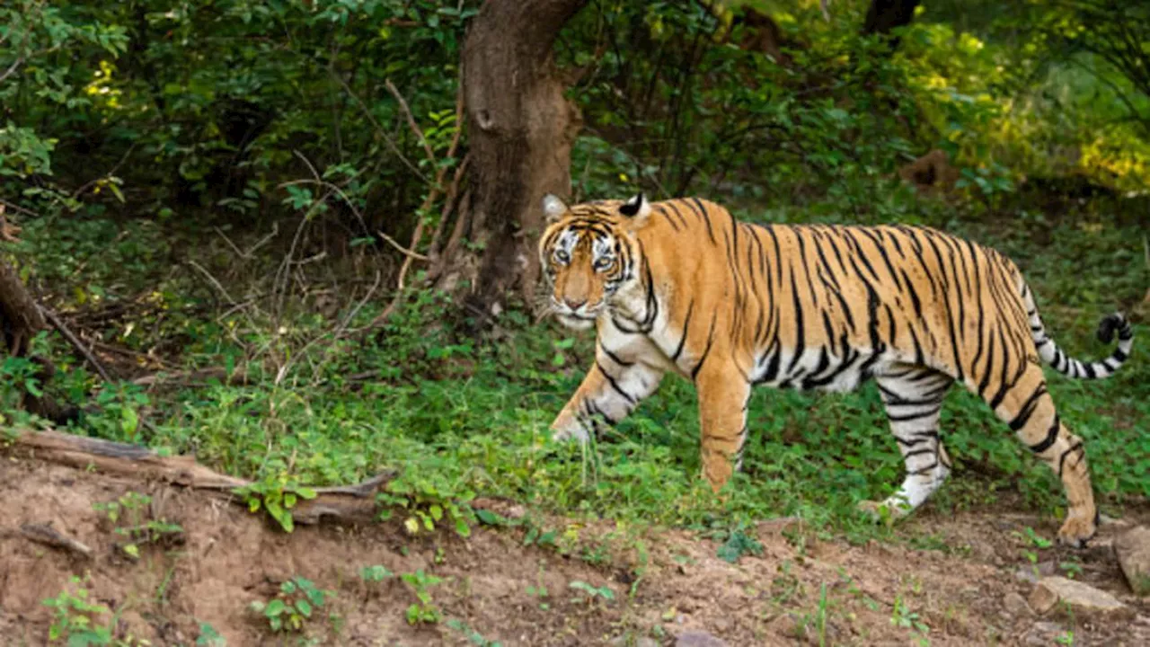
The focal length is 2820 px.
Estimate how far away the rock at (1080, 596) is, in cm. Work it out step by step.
Opposite edges: (1029, 599), (1127, 605)
Real size ≈ 36.9 cm
Size in pixels = √((1127 - 1029)² + (605 - 599)²) = 98 px
Depth = focal length × real size / size in pixels = 2820 × 36.9 / 98 = 1061.8 cm
